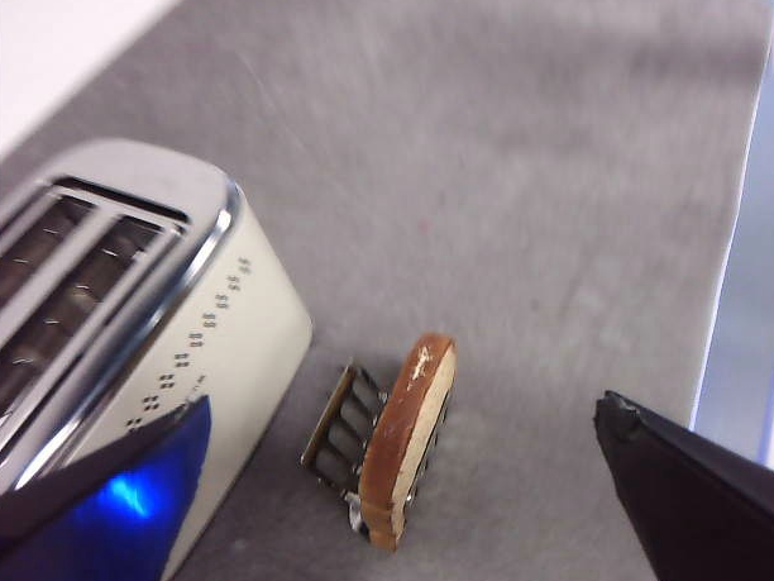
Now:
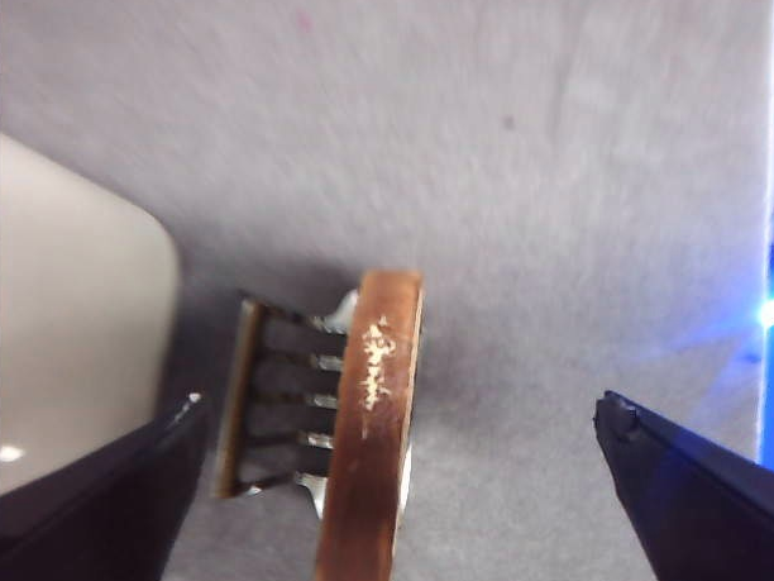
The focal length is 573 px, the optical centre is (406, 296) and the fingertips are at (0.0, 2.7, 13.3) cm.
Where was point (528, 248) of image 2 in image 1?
[531, 381]
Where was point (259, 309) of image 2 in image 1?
[355, 369]
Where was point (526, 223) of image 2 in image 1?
[533, 366]
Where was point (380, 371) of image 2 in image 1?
[422, 365]
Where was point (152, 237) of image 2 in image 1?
[306, 316]
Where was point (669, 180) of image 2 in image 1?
[632, 360]
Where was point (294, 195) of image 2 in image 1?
[390, 317]
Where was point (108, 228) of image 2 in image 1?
[282, 303]
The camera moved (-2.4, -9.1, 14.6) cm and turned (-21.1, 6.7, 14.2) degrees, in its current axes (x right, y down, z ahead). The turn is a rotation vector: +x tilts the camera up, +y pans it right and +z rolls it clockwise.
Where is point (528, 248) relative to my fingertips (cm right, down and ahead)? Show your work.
Match in image 1: (531, 381)
Lens distortion: small
With the camera's turn undone = (531, 381) rotated by (21.1, -6.7, -14.2) degrees = (455, 144)
Shift in y = 144 - 248 = -104 px
Pixels from centre = 144 - 296 = -152 px
Depth = (focal length * move down - pixels from centre * move ahead) / shift = (573 * (-9.1) - (-152) * 14.6) / (-104) = (-5214.3 - (-2219.2)) / (-104) = -2995.1 / (-104) = 28.8 cm
Right of the camera = (x - centre x) * depth / focal length = (528 - 406) * 28.8 / 573 = 6.1 cm
Down from the camera = (y - centre y) * depth / focal length = (248 - 296) * 28.8 / 573 = -2.4 cm
Offset = (right, down, depth) - fingertips = (6.1, -2.4, 28.8) - (0.0, 2.7, 13.3) = (6.1, -5.1, 15.5) cm
If I closed now, would that point be between the fingertips? no
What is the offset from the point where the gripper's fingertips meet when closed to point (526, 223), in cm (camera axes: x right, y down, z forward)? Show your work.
Match in image 1: (533, 366)
Lens distortion: small
With the camera's turn undone = (533, 366) rotated by (21.1, -6.7, -14.2) degrees = (454, 128)
Shift in y = 128 - 223 = -95 px
Pixels from centre = 128 - 296 = -168 px
Depth = (focal length * move down - pixels from centre * move ahead) / shift = (573 * (-9.1) - (-168) * 14.6) / (-95) = (-5214.3 - (-2452.8)) / (-95) = -2761.5 / (-95) = 29.1 cm
Right of the camera = (x - centre x) * depth / focal length = (526 - 406) * 29.1 / 573 = 6.1 cm
Down from the camera = (y - centre y) * depth / focal length = (223 - 296) * 29.1 / 573 = -3.7 cm
Offset = (right, down, depth) - fingertips = (6.1, -3.7, 29.1) - (0.0, 2.7, 13.3) = (6.1, -6.4, 15.8) cm
If I closed now, would that point be between the fingertips? no
